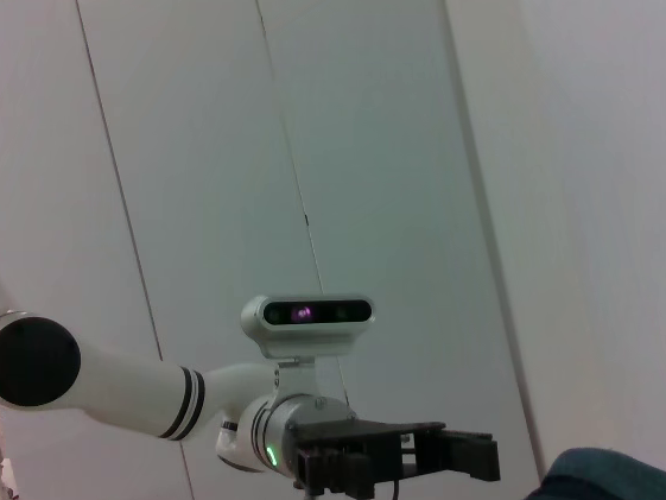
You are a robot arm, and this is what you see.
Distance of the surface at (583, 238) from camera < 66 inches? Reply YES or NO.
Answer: YES.
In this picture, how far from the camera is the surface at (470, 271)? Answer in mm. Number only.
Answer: 1597
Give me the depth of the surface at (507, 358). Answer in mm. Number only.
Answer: 1571
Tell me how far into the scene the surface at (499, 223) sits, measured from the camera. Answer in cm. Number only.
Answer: 150.8
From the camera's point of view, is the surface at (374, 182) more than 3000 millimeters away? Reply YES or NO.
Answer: NO.
